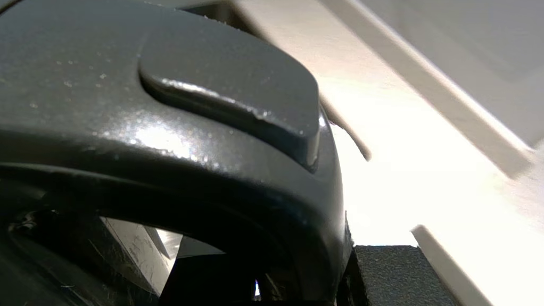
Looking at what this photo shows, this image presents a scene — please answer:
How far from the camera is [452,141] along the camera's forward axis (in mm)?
543

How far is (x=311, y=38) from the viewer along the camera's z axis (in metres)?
0.62

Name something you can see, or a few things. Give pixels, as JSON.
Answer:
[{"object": "electric kettle", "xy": [127, 91]}]

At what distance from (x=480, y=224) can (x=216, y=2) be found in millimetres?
567

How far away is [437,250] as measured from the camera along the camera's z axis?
428mm

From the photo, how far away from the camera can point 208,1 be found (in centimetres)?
64.3

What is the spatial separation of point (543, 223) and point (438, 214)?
0.15 m

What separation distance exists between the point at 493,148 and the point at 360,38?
280mm

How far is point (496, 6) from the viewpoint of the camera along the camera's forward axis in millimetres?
563

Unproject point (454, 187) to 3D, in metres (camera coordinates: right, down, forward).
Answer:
(0.255, 0.048, 0.493)

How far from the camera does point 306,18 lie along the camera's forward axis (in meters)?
0.65

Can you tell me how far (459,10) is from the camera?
57.8 centimetres

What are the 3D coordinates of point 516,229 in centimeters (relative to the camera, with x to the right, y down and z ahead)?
(32.3, 10.1, 46.8)

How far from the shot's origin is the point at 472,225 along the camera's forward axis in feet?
1.51

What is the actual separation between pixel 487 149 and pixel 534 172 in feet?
0.30
